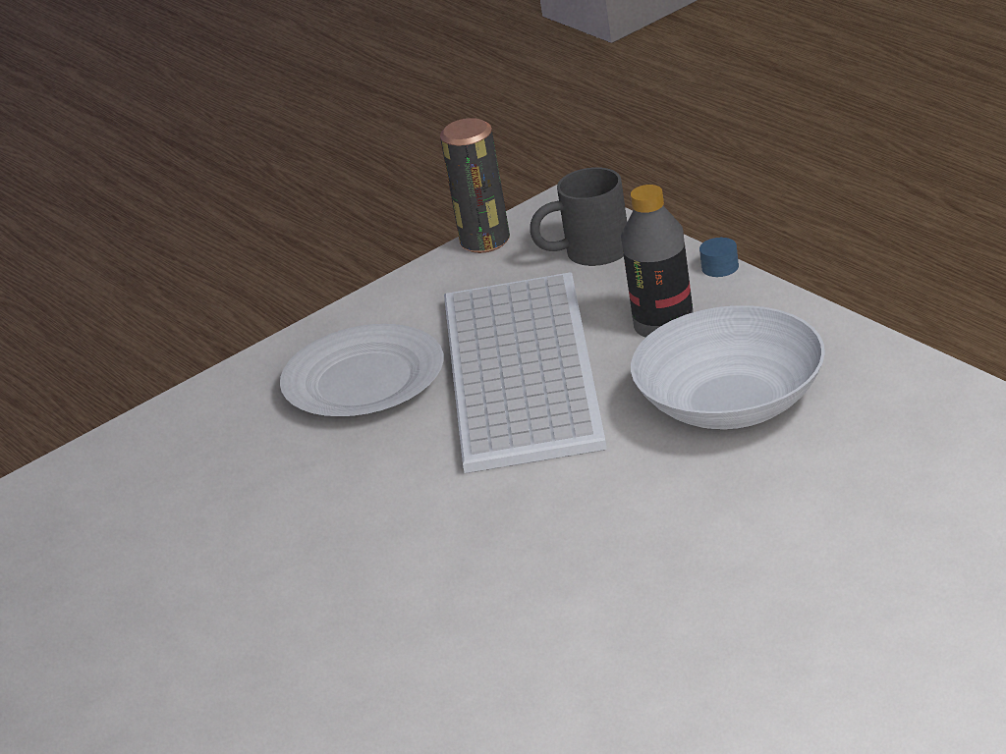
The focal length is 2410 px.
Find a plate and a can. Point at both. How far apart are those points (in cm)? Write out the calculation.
Plate: at (362, 369), depth ≈ 234.0 cm
Can: at (475, 185), depth ≈ 245.3 cm
Gap in the image plane ≈ 21.7 cm
Depth gap = 245.3 − 234.0 = 11.3 cm
Straight-line distance = √(gap in the image plane² + depth gap²) = √(21.7² + 11.3²) = 24.5 cm
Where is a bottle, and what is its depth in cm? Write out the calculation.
Pixel: (654, 262)
Edges: (645, 184), (664, 323)
Size in the image = √((664 − 645)² + (323 − 184)²) = 140 px
Actual size ≈ 13.6 cm
Depth = focal length × actual size ÷ size in the image = 2410 × 13.6 ÷ 140 = 234.1 cm
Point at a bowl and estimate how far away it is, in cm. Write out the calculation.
Pixel: (728, 365)
Edges: (631, 367), (819, 367)
Size in the image = 819 − 631 = 188 px
Actual size ≈ 17.0 cm
Depth = focal length × actual size ÷ size in the image = 2410 × 17.0 ÷ 188 = 217.9 cm
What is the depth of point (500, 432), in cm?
219.1
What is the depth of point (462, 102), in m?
4.741
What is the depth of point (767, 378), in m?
2.221
